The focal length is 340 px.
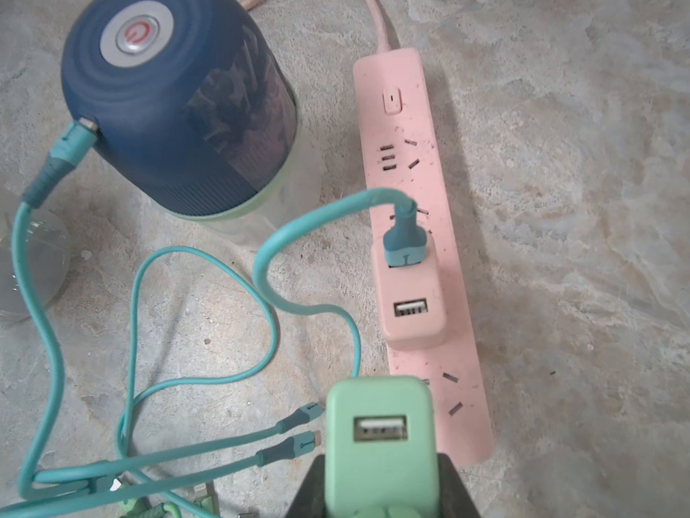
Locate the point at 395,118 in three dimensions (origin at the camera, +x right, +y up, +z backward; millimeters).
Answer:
(32, 80, -212)

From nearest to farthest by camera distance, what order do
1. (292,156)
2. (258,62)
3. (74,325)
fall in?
1. (258,62)
2. (292,156)
3. (74,325)

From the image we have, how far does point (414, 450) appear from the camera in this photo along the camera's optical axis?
0.232 ft

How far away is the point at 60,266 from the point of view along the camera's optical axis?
25.9 cm

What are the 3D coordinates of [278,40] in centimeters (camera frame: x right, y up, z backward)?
(-5.2, 16.6, -29.4)

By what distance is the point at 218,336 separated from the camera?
22.7 centimetres

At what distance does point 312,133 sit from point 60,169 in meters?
0.156

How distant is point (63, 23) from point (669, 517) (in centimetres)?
57.1

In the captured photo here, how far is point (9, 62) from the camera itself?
357 mm

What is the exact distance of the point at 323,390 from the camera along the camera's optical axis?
0.660 ft

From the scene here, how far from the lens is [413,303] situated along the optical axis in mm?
130

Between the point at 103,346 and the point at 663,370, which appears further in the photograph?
the point at 103,346

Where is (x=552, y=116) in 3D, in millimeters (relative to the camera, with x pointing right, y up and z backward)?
(142, 90, -222)

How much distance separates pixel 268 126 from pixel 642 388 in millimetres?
227

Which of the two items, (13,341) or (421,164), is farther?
(13,341)

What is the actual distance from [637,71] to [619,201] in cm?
9.3

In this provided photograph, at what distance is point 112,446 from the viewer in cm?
22.0

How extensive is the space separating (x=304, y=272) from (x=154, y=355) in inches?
4.32

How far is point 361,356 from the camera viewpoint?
0.662 ft

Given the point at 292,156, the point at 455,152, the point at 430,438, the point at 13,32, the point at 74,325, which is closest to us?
the point at 430,438

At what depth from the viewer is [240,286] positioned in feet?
0.768

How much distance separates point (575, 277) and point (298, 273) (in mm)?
171
